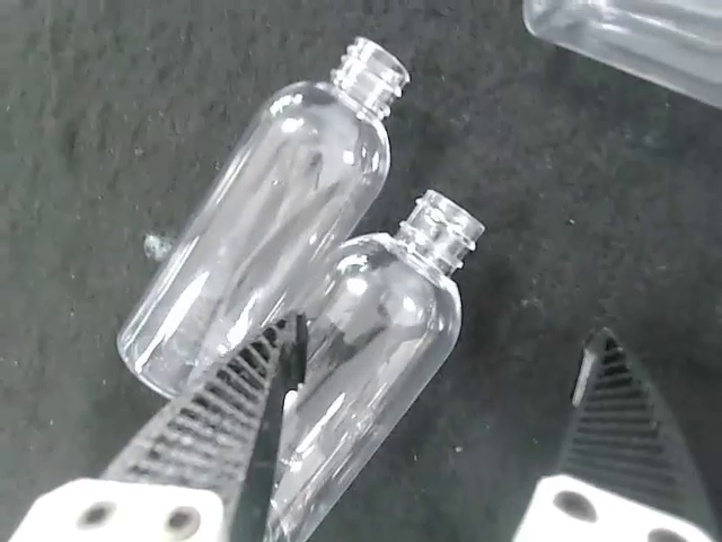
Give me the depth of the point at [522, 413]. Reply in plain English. In camera coordinates, the point at [522, 413] has a depth of 13.1 cm.
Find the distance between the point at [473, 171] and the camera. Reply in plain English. The range from the camera to the point at [473, 171] is 13.8 cm.
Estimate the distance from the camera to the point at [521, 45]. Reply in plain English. The camera sees the point at [521, 45] at a depth of 13.4 cm.
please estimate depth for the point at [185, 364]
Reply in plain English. The range from the camera to the point at [185, 364] is 14.9 cm.
